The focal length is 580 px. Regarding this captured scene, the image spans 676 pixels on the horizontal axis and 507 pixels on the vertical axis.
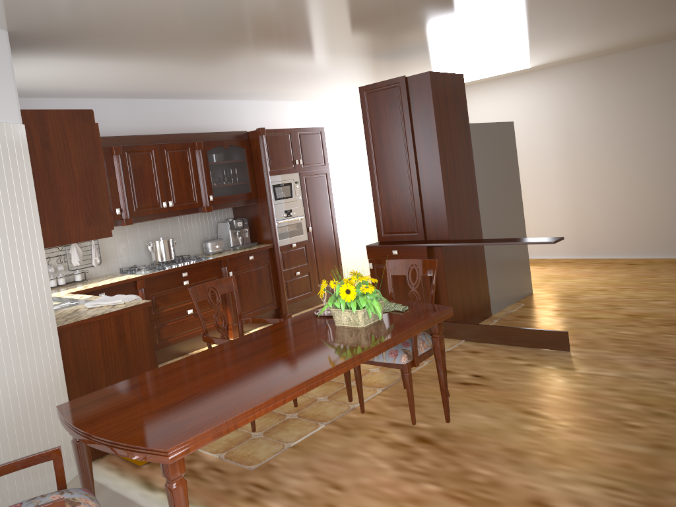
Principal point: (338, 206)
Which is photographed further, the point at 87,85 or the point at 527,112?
the point at 527,112

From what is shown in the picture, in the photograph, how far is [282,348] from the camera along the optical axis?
8.08 feet

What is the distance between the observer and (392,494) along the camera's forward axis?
104 inches

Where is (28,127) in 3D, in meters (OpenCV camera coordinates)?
(-1.72, -0.44, 3.24)

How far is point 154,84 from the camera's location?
16.9ft

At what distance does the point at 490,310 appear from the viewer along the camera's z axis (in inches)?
208

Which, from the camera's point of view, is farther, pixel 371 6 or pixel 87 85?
pixel 87 85

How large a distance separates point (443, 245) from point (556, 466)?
215 cm

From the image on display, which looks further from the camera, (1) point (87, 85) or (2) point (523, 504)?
(1) point (87, 85)

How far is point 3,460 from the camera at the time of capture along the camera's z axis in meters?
2.73

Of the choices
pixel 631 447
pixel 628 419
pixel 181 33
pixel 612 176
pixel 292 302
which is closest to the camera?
pixel 631 447

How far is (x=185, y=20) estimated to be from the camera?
3347 millimetres

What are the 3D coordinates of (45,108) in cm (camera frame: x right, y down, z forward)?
(-255, -85, 508)

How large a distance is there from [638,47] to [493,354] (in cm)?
443

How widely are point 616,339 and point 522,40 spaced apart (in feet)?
8.95

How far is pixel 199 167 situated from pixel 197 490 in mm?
3360

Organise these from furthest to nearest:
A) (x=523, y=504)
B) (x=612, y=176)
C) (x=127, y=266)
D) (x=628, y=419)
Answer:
(x=612, y=176) → (x=127, y=266) → (x=628, y=419) → (x=523, y=504)

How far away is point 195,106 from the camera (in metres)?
6.24

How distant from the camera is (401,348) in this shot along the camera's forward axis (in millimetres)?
2875

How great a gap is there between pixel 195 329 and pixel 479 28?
3.61 m

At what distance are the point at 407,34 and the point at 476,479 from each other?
10.3 ft

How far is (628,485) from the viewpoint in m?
2.47

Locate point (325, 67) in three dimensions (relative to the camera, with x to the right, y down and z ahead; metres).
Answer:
(-0.11, -1.28, 5.36)
